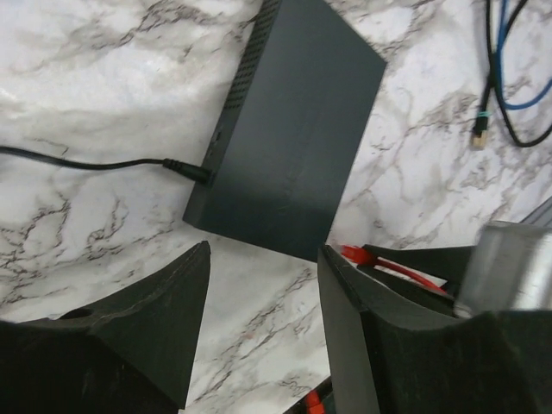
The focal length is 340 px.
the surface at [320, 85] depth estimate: 22 cm
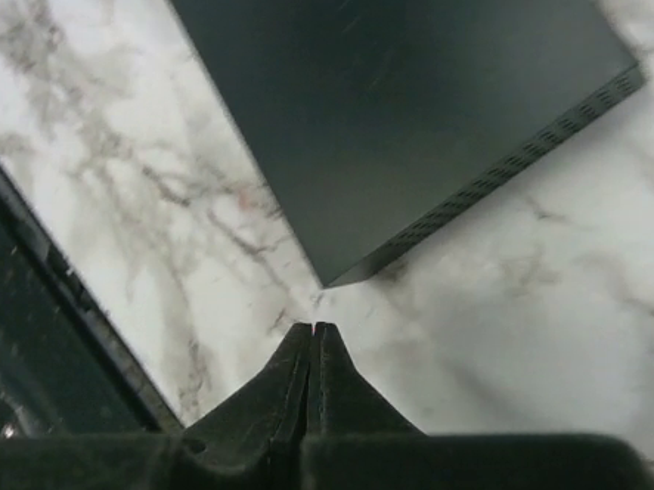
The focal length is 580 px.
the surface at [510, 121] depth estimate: 14 cm
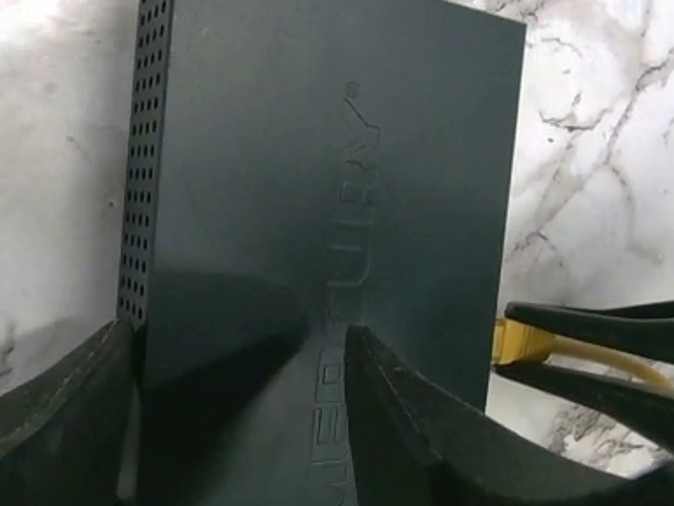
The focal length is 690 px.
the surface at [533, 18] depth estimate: 23 cm
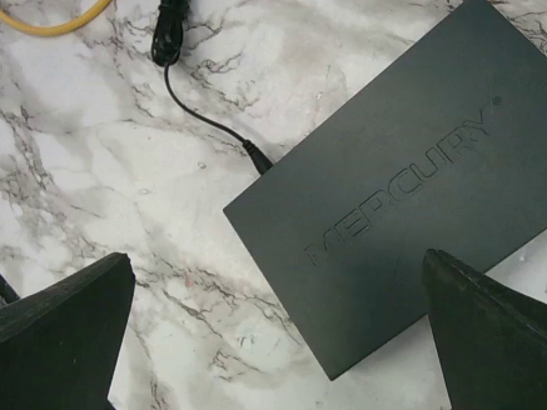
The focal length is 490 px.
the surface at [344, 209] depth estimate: 22 cm
